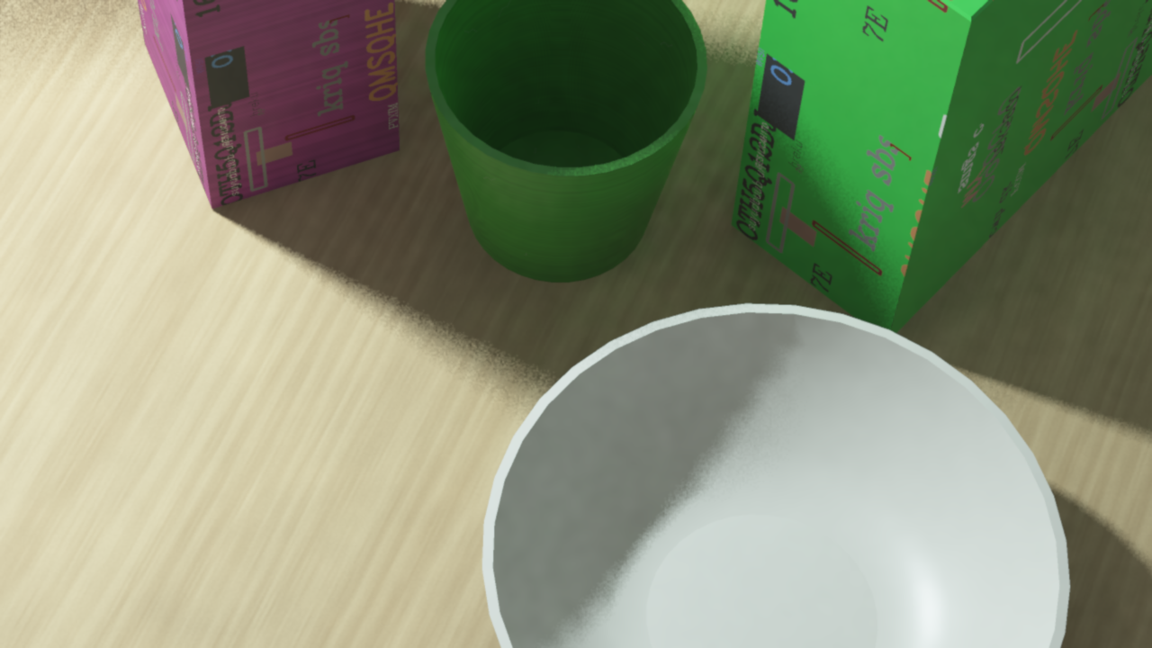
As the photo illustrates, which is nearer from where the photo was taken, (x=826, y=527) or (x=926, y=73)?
(x=926, y=73)

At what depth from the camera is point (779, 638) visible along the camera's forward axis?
2.669 ft

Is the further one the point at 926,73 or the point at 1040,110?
the point at 1040,110

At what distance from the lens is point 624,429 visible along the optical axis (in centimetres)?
82.6

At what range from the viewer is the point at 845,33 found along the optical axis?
774 millimetres

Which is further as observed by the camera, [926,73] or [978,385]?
[978,385]

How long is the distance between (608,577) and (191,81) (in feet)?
0.650

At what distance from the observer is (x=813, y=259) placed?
870 millimetres

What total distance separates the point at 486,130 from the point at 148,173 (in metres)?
0.112

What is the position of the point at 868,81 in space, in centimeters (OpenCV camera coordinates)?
(8.4, -7.0, 78.1)

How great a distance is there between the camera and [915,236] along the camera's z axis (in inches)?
32.25

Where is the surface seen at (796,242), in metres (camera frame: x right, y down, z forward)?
(0.071, -0.026, 0.871)

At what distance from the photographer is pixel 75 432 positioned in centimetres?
84.5

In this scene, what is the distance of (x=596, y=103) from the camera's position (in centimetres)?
89.3

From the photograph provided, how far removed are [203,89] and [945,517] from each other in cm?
26.0

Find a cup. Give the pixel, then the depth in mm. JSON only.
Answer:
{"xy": [563, 116], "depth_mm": 901}

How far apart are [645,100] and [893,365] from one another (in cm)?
12.4

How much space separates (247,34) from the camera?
820 mm
